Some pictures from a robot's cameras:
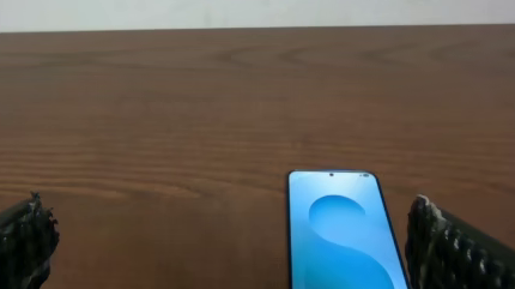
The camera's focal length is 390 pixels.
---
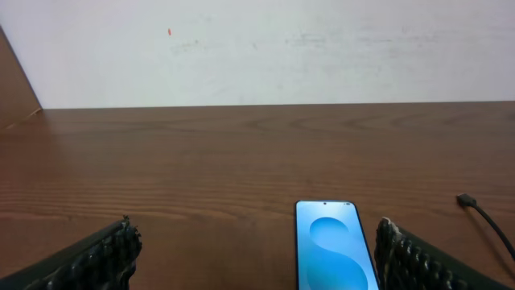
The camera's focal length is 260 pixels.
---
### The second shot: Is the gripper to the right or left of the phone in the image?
left

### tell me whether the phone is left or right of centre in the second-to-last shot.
right

